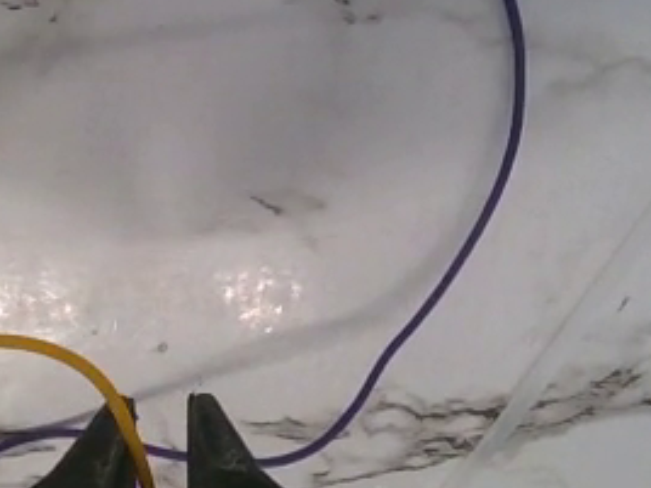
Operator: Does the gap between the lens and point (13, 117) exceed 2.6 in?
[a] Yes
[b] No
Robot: a
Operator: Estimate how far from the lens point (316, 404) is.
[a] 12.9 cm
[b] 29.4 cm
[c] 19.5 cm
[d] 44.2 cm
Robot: c
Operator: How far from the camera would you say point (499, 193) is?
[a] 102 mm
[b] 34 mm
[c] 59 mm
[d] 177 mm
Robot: d
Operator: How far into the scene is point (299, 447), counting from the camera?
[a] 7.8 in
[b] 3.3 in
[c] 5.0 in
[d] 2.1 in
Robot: a
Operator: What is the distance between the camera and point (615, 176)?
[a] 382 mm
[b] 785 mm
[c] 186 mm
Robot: c
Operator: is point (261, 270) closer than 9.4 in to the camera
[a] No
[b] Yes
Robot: b
